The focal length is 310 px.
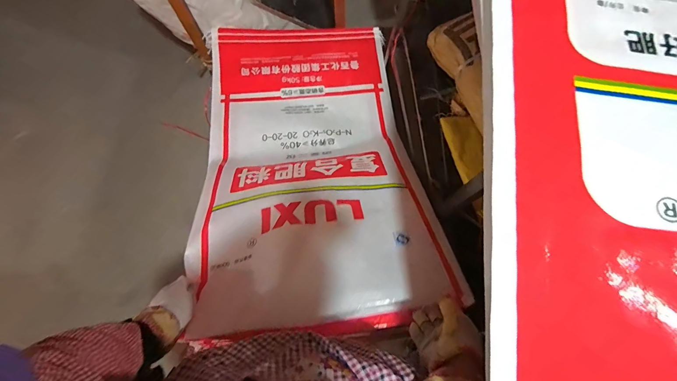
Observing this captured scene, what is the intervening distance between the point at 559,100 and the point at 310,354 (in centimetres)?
41.6

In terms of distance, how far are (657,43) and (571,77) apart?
0.113m

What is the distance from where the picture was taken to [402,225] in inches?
25.06

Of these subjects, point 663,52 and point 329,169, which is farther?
point 329,169

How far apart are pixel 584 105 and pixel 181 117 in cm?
140.1

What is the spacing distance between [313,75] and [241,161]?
393 millimetres

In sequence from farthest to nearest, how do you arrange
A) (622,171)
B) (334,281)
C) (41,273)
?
(41,273), (334,281), (622,171)

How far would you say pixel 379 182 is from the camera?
0.749 metres

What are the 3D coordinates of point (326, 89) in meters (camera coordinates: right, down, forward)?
(-0.040, -0.336, 1.024)

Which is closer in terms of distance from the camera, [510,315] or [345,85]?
[510,315]

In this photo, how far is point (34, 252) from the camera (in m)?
1.078

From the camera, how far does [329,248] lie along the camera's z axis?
1.998ft

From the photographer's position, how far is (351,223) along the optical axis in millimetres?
650

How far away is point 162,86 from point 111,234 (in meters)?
0.624

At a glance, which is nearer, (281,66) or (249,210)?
(249,210)

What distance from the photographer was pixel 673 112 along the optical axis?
29.5 cm

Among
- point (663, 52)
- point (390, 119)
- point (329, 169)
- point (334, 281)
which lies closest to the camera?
point (663, 52)

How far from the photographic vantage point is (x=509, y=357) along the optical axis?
0.800 feet

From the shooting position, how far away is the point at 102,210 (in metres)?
1.138

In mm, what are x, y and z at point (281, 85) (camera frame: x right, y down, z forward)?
(-191, -350, 1021)

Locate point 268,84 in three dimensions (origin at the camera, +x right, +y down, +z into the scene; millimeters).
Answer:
(-233, -351, 1017)

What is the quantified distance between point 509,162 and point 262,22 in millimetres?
1072

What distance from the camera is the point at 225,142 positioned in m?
0.916
